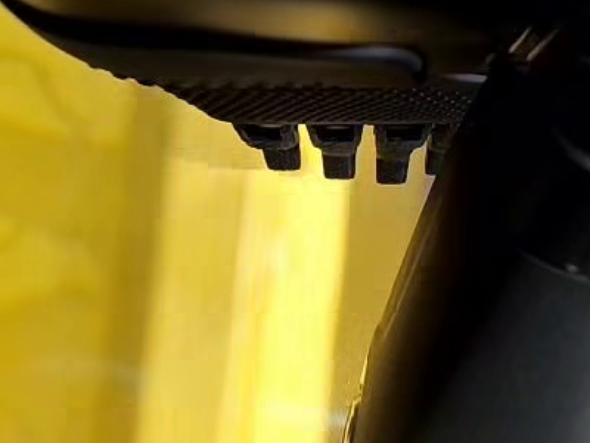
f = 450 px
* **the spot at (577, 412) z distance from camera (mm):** 59
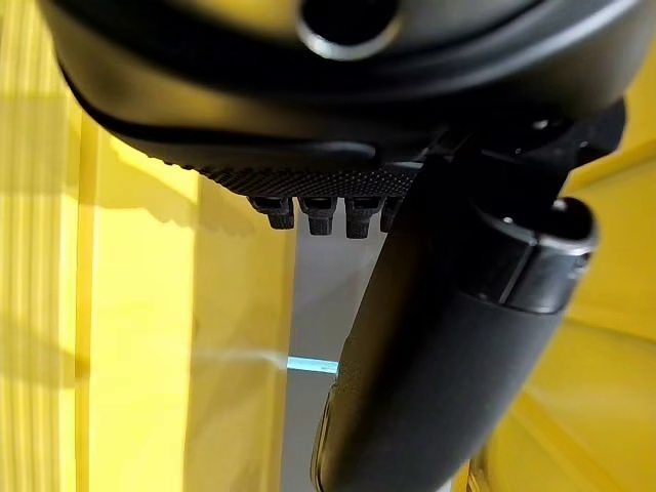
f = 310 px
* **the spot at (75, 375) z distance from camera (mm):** 168
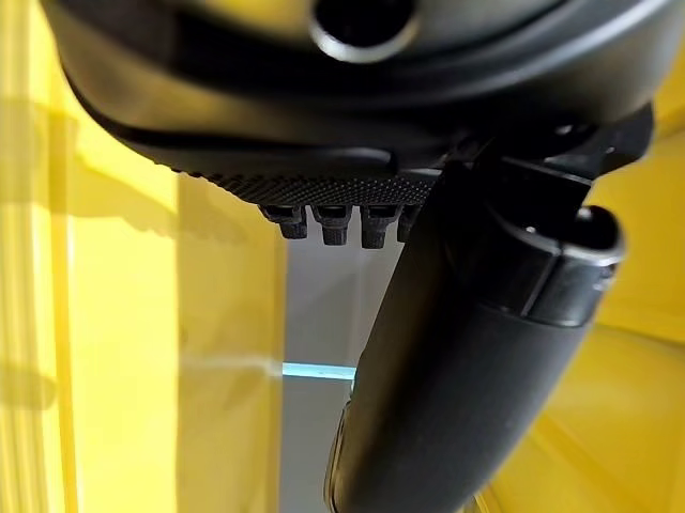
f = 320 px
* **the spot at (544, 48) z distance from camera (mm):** 40
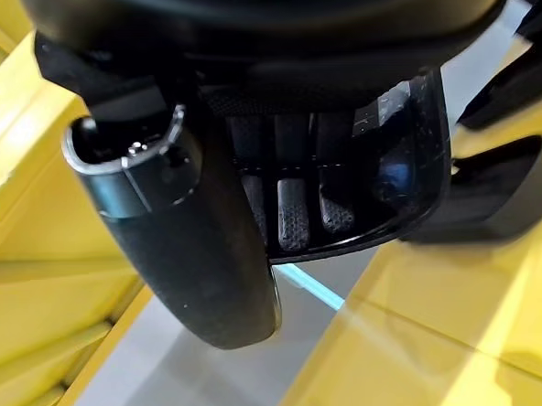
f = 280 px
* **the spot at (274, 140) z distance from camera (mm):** 105
